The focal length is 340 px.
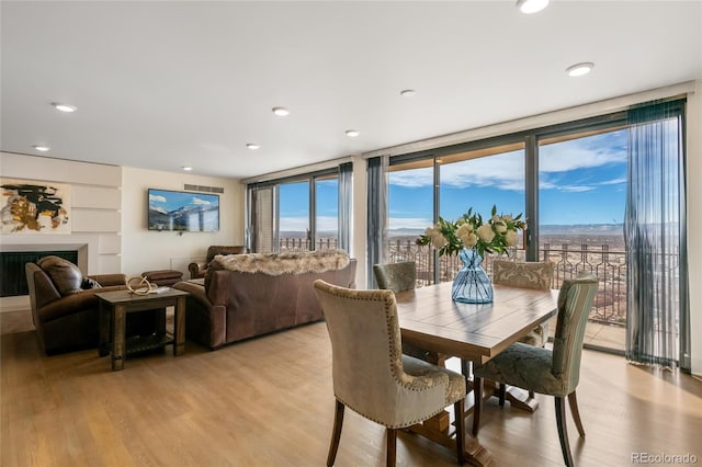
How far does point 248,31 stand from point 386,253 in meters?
3.62

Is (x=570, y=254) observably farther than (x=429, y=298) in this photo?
Yes

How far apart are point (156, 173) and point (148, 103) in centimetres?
391

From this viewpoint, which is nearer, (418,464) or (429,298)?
(418,464)

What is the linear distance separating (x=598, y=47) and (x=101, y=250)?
7.31m

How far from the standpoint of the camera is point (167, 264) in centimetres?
687

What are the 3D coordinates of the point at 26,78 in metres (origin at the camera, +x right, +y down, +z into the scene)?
(-2.60, -1.24, 2.70)

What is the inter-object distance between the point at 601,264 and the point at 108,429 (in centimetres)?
540

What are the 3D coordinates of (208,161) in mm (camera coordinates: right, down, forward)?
(-2505, -1267, 5941)

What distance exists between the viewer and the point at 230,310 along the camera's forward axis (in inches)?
140

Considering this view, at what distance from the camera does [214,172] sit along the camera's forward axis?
22.9ft

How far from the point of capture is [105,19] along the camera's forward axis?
1966 mm

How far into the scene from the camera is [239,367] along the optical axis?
3.04 meters

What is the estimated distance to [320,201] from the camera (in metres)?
6.37

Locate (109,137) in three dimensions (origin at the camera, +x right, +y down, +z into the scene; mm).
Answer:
(-3169, -1257, 4414)

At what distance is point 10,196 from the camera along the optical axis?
5.16m

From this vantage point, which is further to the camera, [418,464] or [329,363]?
[329,363]

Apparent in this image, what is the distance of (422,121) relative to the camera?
380 cm

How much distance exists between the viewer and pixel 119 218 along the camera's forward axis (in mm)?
6164

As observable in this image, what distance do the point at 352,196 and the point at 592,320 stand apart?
3811mm

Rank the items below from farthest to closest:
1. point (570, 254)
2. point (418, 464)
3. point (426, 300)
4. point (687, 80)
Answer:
1. point (570, 254)
2. point (687, 80)
3. point (426, 300)
4. point (418, 464)

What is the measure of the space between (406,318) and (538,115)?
3002mm

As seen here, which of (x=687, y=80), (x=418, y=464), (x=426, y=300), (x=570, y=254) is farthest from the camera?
(x=570, y=254)
